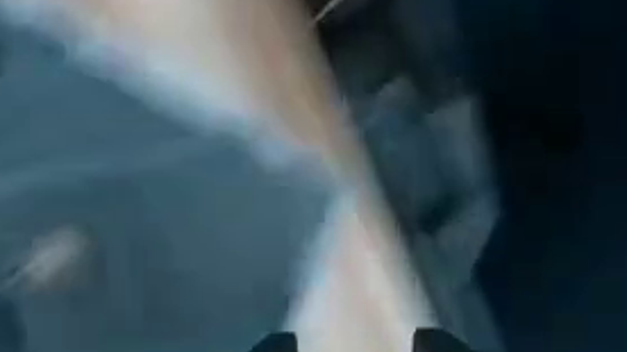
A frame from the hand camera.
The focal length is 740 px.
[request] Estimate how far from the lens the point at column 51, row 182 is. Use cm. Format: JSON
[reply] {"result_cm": 19.4}
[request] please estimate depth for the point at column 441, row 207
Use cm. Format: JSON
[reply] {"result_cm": 24.8}
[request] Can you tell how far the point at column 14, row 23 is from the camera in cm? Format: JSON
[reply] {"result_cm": 20.8}
